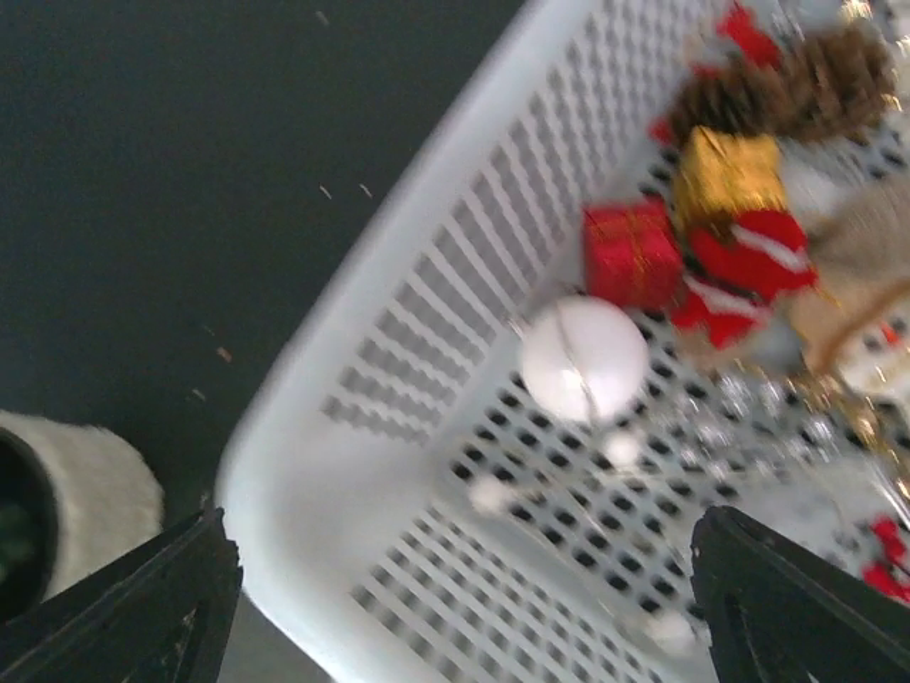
Prompt: Which word wrongly describes where the pine cone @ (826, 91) is relative to the white ball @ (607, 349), right or left?
Response: left

Prompt: If the pine cone were knocked directly away from the white ball, would it slide toward the left or right edge of the picture?
Response: right

Prompt: With y measured upward from the image's bottom edge, which of the white ball or the pine cone comes first when sorting by y descending?
Response: the pine cone

Prompt: Rotating the image by a full turn, which half holds the red gift box @ (633, 262), right or left?
Response: right

Prompt: Suppose a toy car drives from the red gift box @ (633, 262) straight to the photo's right side. Does it have to cross the middle of the photo?
Response: no

